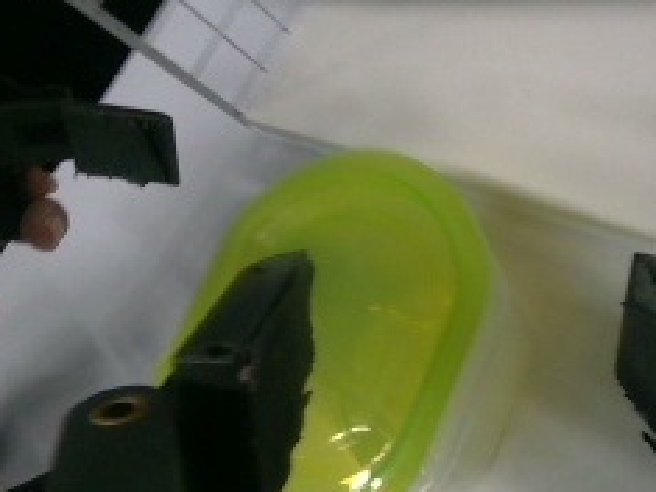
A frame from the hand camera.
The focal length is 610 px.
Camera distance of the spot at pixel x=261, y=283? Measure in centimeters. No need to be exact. About 9cm
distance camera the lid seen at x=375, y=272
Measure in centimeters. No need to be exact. About 16cm
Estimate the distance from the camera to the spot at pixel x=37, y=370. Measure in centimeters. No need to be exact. About 38cm
